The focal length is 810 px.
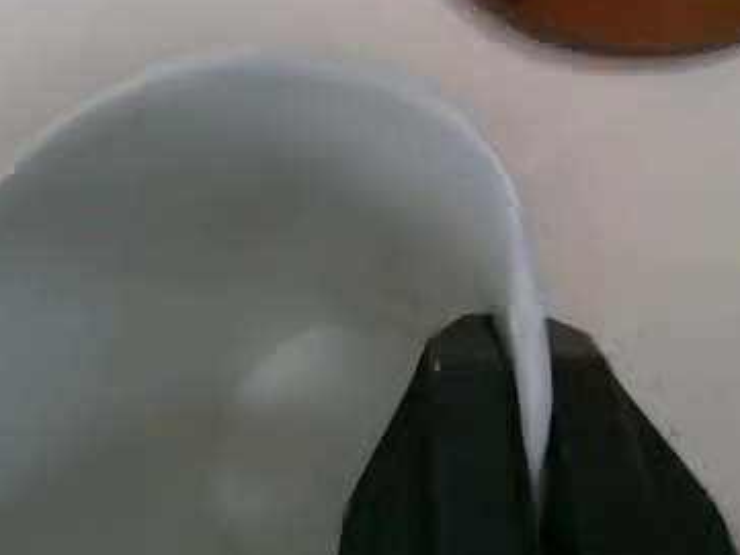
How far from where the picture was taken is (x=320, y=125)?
84mm

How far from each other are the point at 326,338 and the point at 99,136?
2.65 inches

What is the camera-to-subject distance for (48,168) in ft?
0.27

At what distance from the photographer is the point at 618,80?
0.582 ft

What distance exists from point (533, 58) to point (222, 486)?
116 millimetres

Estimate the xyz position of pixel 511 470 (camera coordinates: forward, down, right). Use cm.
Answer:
(6.4, 1.5, 1.1)

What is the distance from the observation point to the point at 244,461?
0.443 feet

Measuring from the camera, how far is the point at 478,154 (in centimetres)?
7.6

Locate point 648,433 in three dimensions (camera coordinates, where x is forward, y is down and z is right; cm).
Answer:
(6.5, 1.3, 2.3)

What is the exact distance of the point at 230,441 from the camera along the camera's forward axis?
0.14 metres

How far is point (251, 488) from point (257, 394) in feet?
0.05

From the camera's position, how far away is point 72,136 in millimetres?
80

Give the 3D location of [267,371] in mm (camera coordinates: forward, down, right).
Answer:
(139, 16, -17)

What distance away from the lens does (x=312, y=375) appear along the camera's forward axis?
0.14 meters

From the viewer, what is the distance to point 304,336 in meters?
0.14
